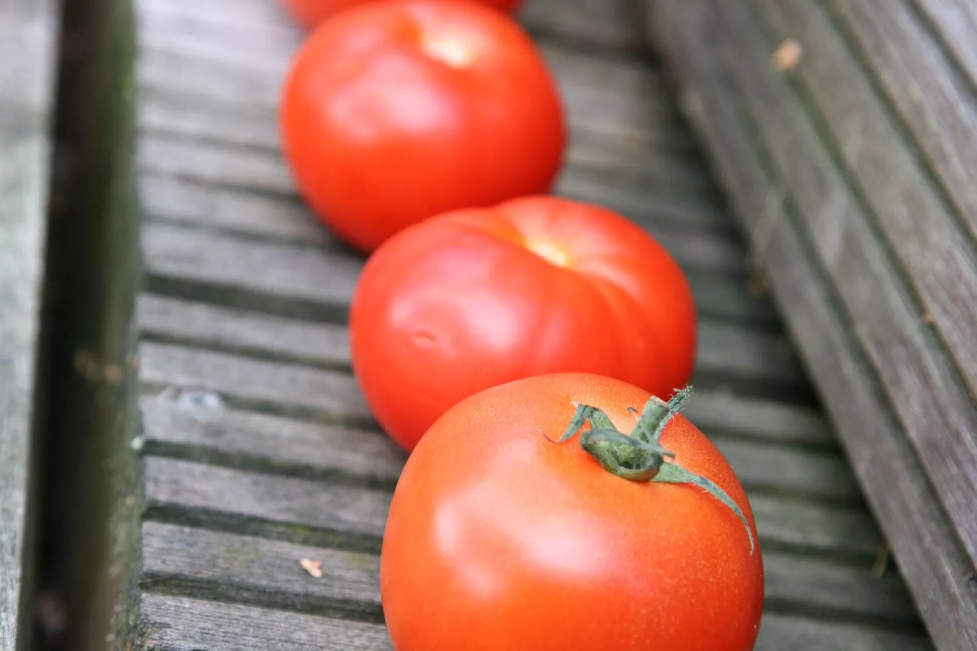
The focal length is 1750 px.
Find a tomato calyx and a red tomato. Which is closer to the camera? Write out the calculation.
Tomato calyx: at (644, 449), depth ≈ 30.1 cm
Red tomato: at (514, 308), depth ≈ 36.0 cm
Compare the depths: 30.1 < 36.0
Closer to the camera: tomato calyx
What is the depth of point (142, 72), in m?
0.504
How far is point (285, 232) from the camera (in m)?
0.462
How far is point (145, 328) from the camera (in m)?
0.416
